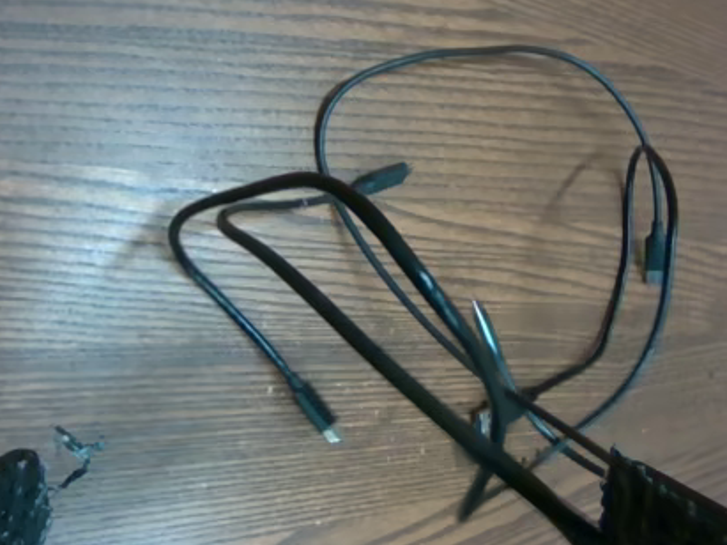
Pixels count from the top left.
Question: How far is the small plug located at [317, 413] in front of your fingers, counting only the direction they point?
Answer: around 0.151 m

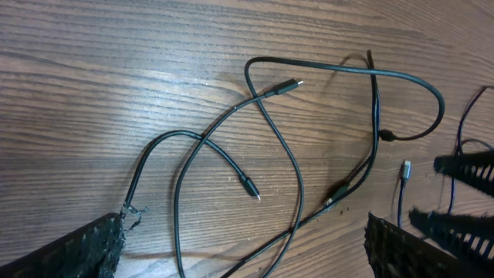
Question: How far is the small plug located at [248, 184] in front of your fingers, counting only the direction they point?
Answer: around 0.140 m

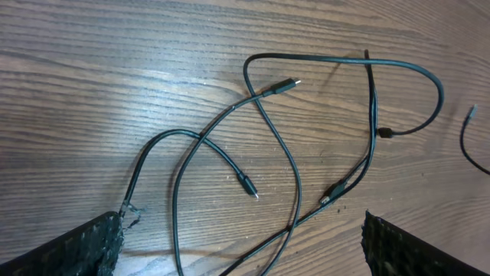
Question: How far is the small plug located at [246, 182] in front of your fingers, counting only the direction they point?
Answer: around 0.141 m

